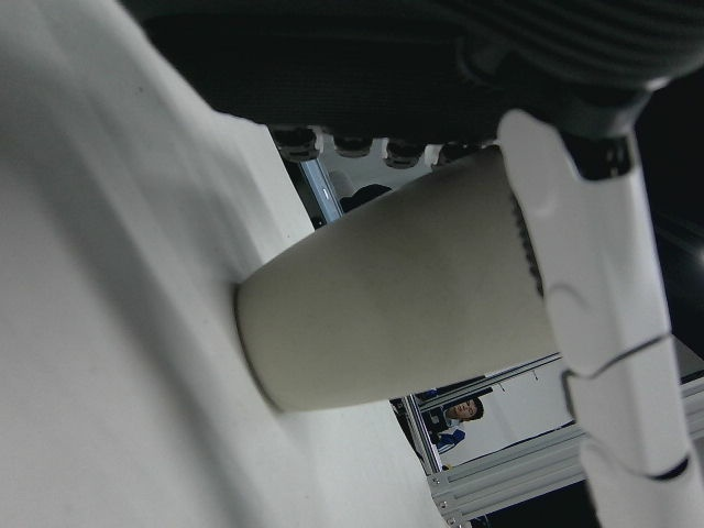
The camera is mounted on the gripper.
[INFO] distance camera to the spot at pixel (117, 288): 11 centimeters
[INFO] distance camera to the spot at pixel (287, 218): 38 centimeters
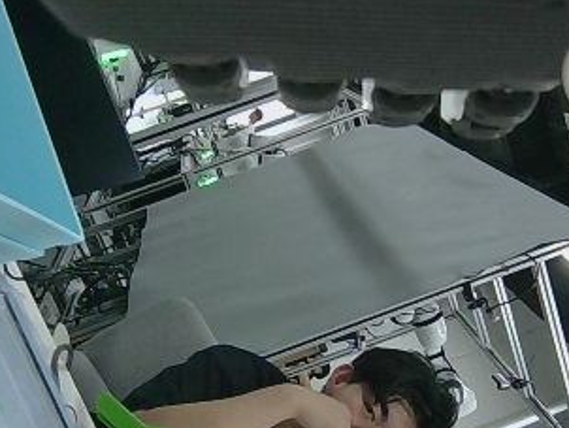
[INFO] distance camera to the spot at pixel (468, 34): 9 centimeters
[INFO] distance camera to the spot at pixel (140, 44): 9 centimeters
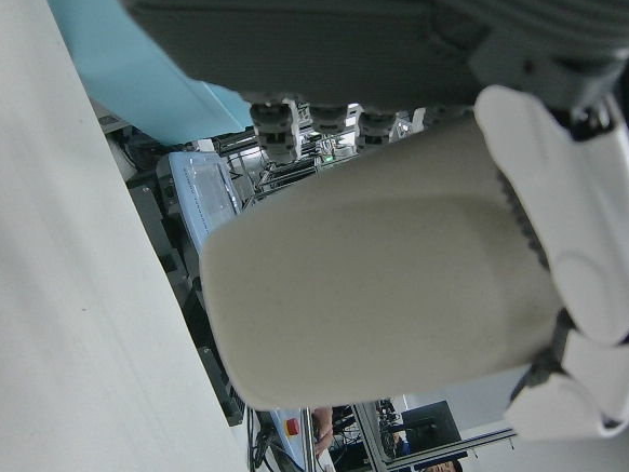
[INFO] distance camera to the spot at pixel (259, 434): 81 centimeters
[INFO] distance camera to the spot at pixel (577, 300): 8 centimeters
